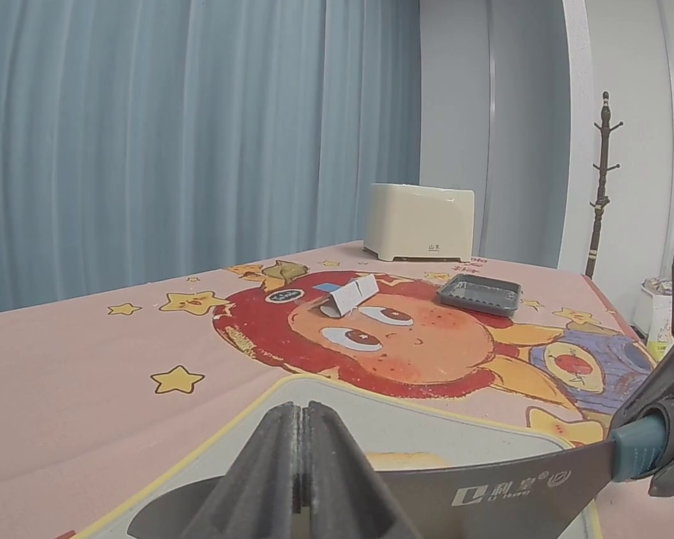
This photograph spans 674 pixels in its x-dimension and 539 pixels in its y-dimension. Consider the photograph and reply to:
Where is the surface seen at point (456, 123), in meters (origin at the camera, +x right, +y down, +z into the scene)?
(1.006, -1.174, 2.537)

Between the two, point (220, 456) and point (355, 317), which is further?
point (355, 317)

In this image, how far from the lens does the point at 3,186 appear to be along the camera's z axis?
0.52m

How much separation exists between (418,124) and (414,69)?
457 mm

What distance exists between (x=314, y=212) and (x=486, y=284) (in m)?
1.16

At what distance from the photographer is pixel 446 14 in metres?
2.38

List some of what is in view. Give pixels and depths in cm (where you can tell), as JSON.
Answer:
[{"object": "dark grey rectangular tray", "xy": [480, 294]}, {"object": "cream plastic toaster", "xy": [419, 221], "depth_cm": 67.4}, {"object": "knife", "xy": [497, 507]}]

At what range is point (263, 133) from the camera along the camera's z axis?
1196mm

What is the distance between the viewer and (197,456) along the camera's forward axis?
0.14 metres

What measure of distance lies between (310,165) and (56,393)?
145.2 centimetres

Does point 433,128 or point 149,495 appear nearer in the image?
point 149,495

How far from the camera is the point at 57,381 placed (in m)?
0.17

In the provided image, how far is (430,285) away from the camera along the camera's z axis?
1.678 feet

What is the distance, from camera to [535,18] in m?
2.04

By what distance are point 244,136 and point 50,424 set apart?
1.15 metres

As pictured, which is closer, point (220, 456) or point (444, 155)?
point (220, 456)

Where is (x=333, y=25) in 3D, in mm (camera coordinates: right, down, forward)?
(17, -1223, 1427)

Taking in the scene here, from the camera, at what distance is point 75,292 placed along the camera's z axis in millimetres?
704
